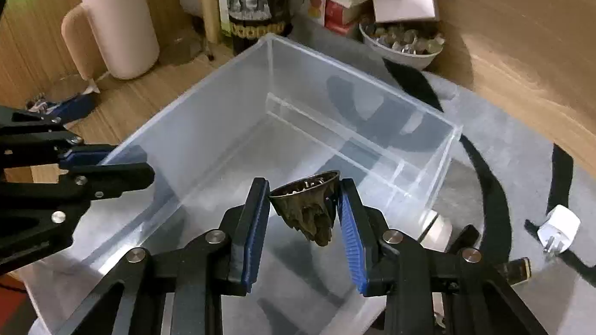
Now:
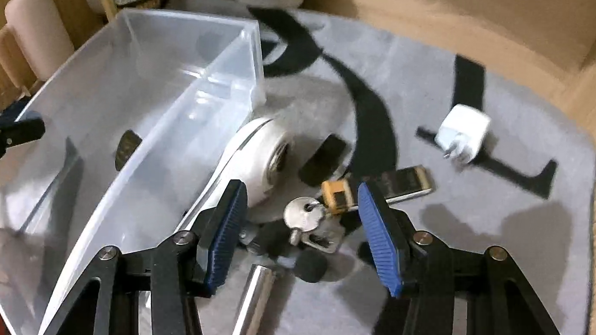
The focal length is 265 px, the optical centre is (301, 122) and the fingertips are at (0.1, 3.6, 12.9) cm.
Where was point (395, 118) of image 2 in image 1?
[511, 209]
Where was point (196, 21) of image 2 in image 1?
[357, 78]
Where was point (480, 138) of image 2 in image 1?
[573, 238]
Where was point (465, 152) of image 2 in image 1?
[558, 248]
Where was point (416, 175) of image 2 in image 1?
[524, 267]
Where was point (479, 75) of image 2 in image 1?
[569, 168]
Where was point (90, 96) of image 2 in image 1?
[206, 130]
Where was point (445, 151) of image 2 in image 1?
[544, 245]
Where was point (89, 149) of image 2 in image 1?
[195, 196]
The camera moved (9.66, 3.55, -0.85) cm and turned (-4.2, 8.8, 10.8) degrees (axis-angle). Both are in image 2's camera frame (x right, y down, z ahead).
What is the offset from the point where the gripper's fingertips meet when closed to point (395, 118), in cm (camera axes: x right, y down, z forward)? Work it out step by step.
Same point in image 1: (511, 209)
Lens distortion: too large to triangulate
Depth by eye: about 22.4 cm
Right of the camera: about 8.4 cm
Down from the camera: about -0.4 cm
From the fingertips = (right, down, depth) - fingertips = (8.4, -0.4, 22.4) - (0.1, 3.6, 12.9) = (8.3, -4.0, 9.5) cm
Between the fingers? no
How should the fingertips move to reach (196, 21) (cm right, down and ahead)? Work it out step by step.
Same point in image 1: (357, 78)
Lens distortion: too large to triangulate
Depth by eye: about 19.2 cm
Right of the camera: about -8.5 cm
Down from the camera: about -8.2 cm
From the fingertips = (right, down, depth) - fingertips = (-8.5, -8.2, 19.2) - (0.1, 3.6, 12.9) = (-8.6, -11.8, 6.3) cm
Between the fingers? no
